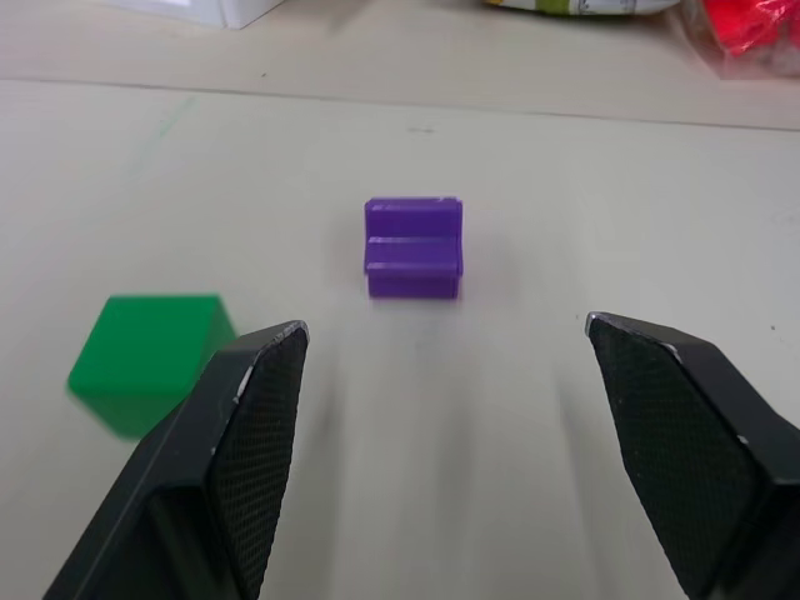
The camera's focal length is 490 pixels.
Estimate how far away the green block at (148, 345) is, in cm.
10.6
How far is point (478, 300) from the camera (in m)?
0.153
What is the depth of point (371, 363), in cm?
13.8
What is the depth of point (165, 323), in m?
0.113
